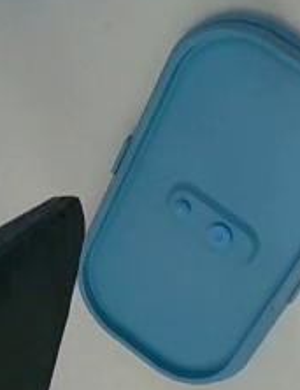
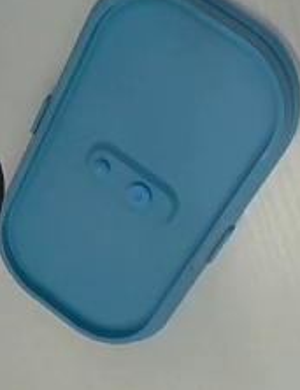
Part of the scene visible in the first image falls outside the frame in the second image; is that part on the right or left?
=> left
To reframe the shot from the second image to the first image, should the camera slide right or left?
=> left
